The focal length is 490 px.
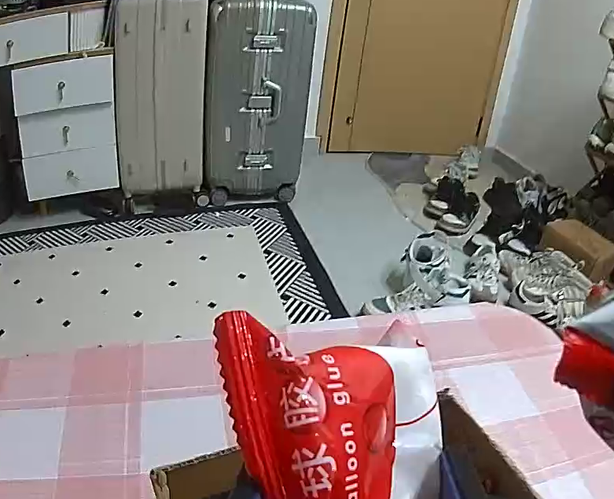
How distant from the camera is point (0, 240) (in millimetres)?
1973

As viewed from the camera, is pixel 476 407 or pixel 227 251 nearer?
pixel 476 407

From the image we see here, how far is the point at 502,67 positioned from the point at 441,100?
55.8 centimetres

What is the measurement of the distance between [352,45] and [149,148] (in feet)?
4.786

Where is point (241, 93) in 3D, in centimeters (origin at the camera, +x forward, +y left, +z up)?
(191.5, 27.5, 65.0)

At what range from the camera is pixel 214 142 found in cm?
199.6

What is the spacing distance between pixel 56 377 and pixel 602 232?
7.656 feet

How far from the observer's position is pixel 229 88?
6.189ft

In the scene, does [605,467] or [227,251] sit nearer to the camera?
[605,467]

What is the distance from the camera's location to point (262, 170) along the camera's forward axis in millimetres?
2126

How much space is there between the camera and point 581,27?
2480mm

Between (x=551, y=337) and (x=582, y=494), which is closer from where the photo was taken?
(x=582, y=494)

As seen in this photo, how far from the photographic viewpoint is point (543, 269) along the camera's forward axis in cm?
191.1

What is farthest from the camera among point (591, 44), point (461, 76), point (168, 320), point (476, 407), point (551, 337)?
point (461, 76)

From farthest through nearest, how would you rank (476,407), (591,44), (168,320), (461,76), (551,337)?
1. (461,76)
2. (591,44)
3. (168,320)
4. (551,337)
5. (476,407)

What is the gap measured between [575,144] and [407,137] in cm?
111.2

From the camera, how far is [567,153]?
8.958 ft

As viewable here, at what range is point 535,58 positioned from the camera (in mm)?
2916

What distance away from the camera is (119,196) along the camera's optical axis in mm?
2076

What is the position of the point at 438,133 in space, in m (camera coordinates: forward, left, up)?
(3.230, -0.887, 0.829)

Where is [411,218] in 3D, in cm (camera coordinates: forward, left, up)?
(249.2, -54.0, 17.2)

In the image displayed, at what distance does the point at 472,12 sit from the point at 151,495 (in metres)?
3.245

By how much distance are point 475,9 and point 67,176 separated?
2.610m
